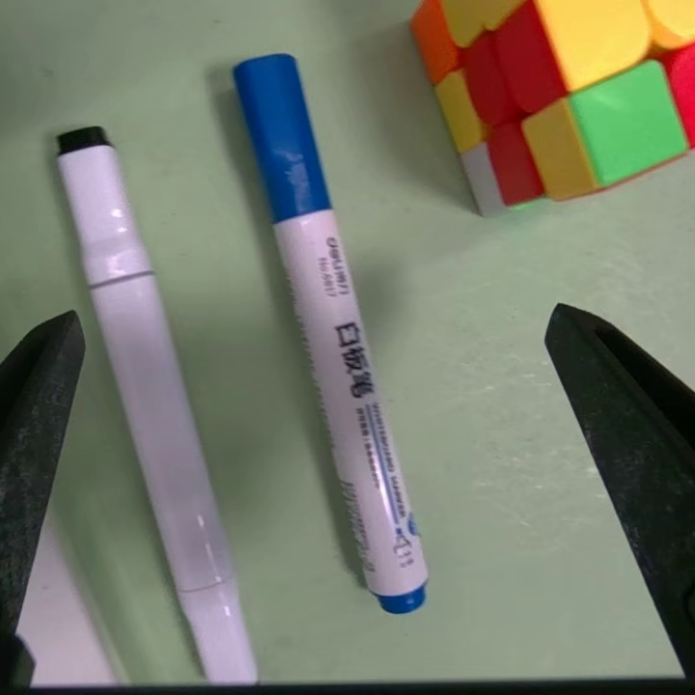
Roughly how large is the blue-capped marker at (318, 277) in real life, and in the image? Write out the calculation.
True size ~ 14.6 cm
Edge pixels: (261, 56), (407, 613)
Size in pixels = sqrt((407 - 261)**2 + (613 - 56)**2) = 576 px
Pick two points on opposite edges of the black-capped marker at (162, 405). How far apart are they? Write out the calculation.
True size ~ 1.6 cm
Edge pixels: (126, 416), (189, 398)
Size in pixels = sqrt((189 - 126)**2 + (416 - 398)**2) = 66 px
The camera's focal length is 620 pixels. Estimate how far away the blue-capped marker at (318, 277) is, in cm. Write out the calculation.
Depth = focal length * true size / size in pixels = 620 * 14.6 / 576 = 15.7 cm
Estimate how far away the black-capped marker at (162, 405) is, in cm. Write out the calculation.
Depth = focal length * true size / size in pixels = 620 * 1.6 / 66 = 15.0 cm
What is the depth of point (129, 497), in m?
0.172
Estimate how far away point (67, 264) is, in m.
0.164
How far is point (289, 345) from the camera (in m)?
0.170
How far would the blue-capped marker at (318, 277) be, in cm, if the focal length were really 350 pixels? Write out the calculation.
Depth = focal length * true size / size in pixels = 350 * 14.6 / 576 = 8.9 cm
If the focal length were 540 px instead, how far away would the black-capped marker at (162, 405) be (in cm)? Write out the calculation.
Depth = focal length * true size / size in pixels = 540 * 1.6 / 66 = 13.1 cm
